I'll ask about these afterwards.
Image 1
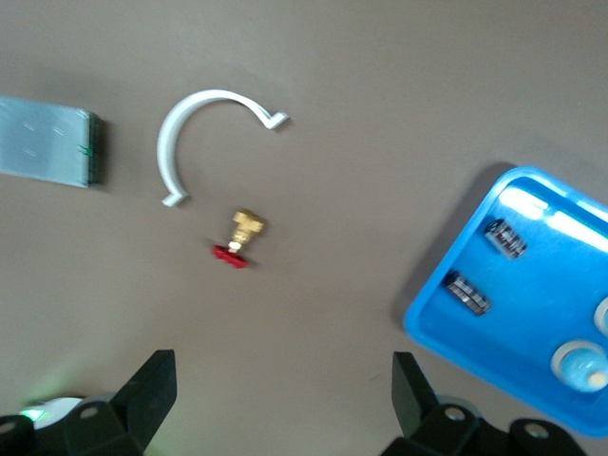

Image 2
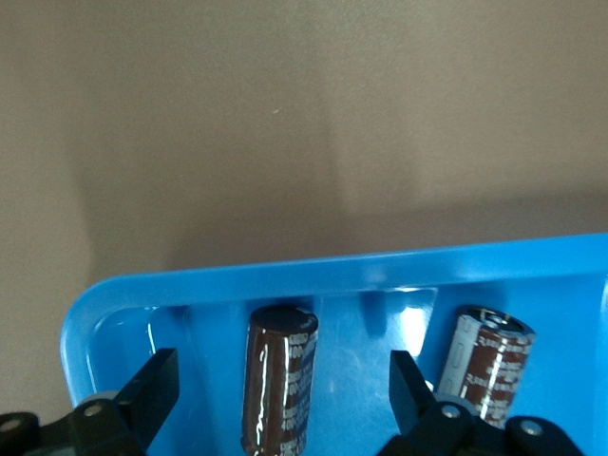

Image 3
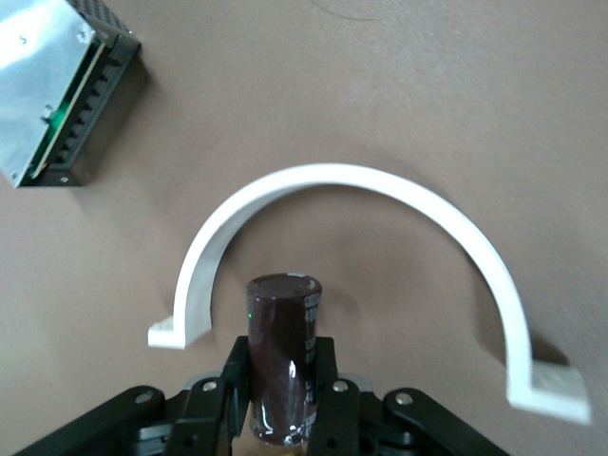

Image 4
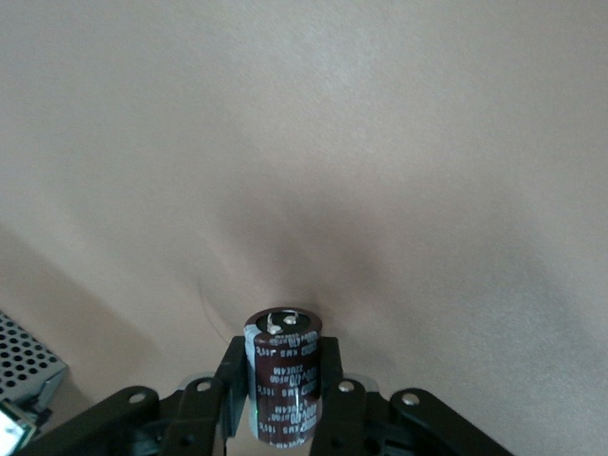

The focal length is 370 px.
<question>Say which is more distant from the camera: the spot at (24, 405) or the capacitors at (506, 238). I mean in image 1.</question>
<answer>The spot at (24, 405).</answer>
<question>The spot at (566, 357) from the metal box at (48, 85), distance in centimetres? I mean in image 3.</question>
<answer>26.4 cm.</answer>
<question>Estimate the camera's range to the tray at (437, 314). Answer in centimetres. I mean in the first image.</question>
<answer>51.1 cm.</answer>
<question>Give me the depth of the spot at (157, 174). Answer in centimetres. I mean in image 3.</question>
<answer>20.8 cm.</answer>
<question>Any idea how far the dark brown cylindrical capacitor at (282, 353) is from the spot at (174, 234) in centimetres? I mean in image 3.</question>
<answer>11.0 cm.</answer>
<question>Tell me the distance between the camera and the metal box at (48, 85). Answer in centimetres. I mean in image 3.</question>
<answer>17.8 cm.</answer>
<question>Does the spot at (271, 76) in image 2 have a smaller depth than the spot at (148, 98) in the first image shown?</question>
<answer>Yes.</answer>
